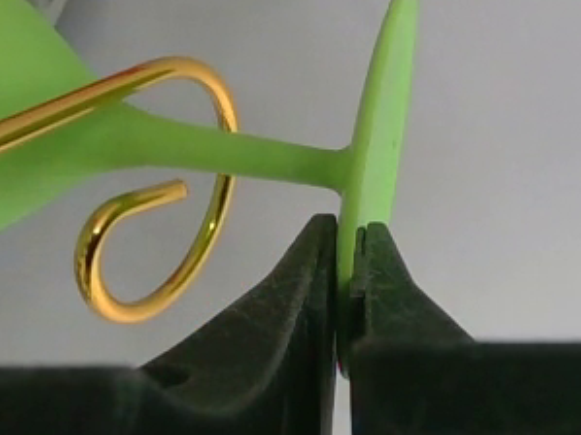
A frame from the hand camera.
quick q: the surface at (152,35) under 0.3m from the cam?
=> Nope
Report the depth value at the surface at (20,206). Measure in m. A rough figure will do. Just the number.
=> 0.15
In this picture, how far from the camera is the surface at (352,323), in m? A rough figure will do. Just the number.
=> 0.09
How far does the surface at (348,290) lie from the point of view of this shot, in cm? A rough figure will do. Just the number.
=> 10
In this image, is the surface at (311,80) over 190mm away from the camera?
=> Yep
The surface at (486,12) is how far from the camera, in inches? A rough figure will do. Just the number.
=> 17
